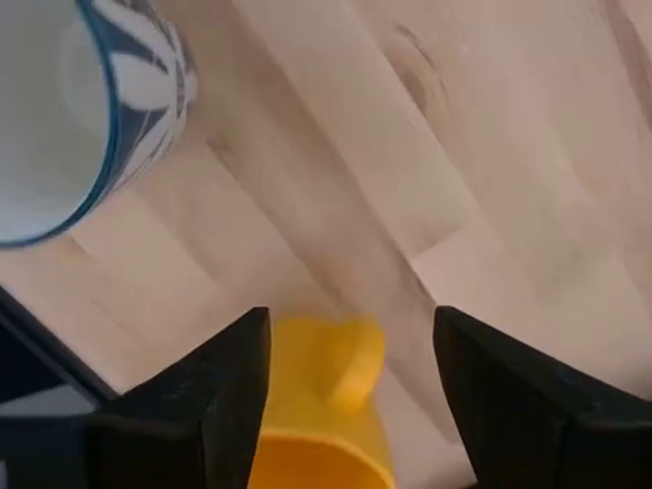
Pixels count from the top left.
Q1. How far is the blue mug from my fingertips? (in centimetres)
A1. 9.4

